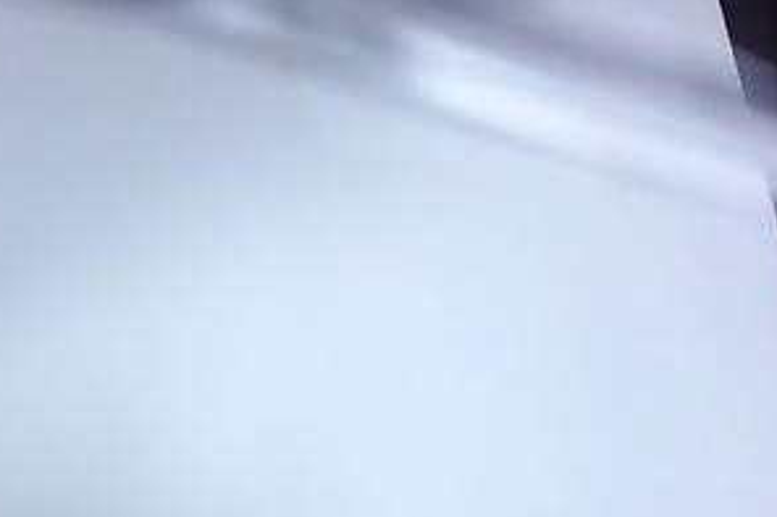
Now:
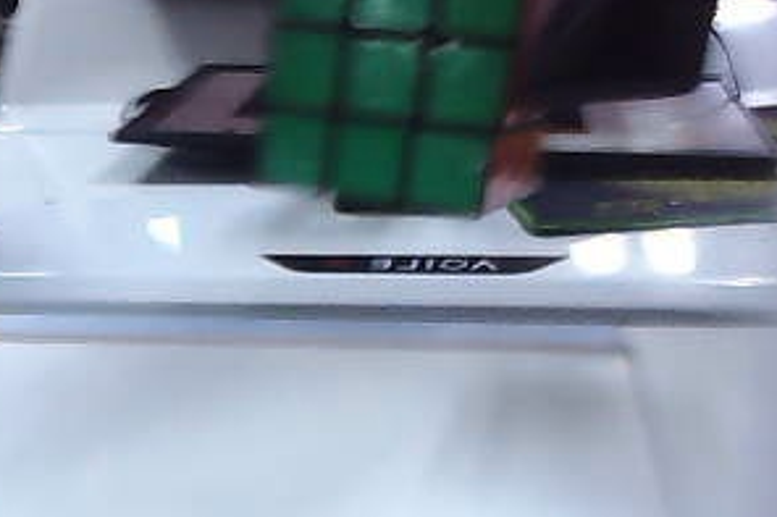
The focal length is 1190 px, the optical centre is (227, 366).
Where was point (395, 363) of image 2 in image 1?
out of view
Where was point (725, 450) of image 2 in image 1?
out of view
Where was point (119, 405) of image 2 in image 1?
out of view
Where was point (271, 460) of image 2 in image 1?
out of view
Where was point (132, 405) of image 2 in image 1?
out of view
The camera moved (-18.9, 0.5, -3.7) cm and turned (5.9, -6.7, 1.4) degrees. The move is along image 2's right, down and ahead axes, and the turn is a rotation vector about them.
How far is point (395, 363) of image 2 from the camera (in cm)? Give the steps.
In image 1: out of view, so can't triangulate
Depth: about 27.7 cm
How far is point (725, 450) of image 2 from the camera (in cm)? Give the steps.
In image 1: out of view, so can't triangulate
Depth: about 24.3 cm
